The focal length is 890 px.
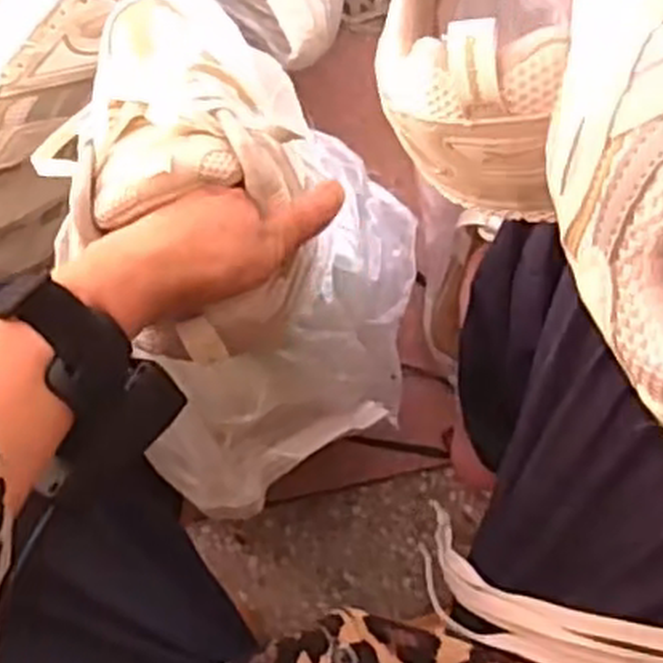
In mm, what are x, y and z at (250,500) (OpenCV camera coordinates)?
(-54, 109, 593)

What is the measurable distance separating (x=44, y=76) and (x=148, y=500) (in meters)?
0.282

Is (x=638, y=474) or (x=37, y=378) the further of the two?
(x=638, y=474)

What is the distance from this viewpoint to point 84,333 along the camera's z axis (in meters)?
0.322

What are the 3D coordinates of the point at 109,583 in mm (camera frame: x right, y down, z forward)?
(-111, 124, 448)

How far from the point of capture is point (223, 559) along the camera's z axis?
854mm

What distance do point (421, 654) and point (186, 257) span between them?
18.9cm

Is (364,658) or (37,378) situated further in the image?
(364,658)

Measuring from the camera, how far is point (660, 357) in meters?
0.223

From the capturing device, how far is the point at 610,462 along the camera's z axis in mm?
385

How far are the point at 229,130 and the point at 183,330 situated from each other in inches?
3.80

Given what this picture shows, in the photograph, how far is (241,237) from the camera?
1.245 ft

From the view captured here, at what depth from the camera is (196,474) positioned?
58.6 centimetres

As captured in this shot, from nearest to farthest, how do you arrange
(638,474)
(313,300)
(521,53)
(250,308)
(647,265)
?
(647,265), (521,53), (638,474), (250,308), (313,300)

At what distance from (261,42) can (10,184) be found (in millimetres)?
213

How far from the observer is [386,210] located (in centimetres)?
71.8

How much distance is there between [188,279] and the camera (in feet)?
1.171

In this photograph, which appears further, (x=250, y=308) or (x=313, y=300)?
(x=313, y=300)

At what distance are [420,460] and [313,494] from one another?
0.105m

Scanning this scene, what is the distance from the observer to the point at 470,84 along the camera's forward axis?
29.0 centimetres

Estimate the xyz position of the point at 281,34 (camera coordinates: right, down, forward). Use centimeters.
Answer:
(-3.7, -21.6, 63.2)

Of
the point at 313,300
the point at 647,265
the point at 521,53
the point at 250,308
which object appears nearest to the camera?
the point at 647,265

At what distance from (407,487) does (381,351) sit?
173 millimetres
